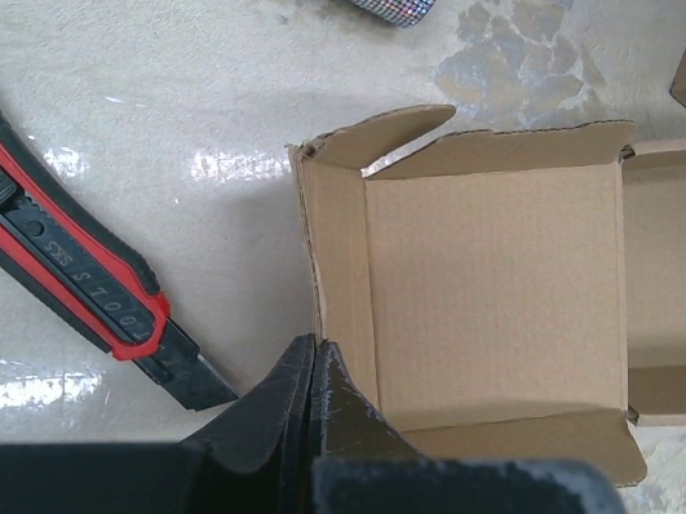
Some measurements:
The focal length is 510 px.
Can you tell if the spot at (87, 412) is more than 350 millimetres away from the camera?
No.
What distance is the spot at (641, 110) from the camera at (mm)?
266 millimetres.
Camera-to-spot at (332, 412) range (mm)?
90 millimetres.
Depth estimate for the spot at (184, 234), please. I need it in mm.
195 millimetres.
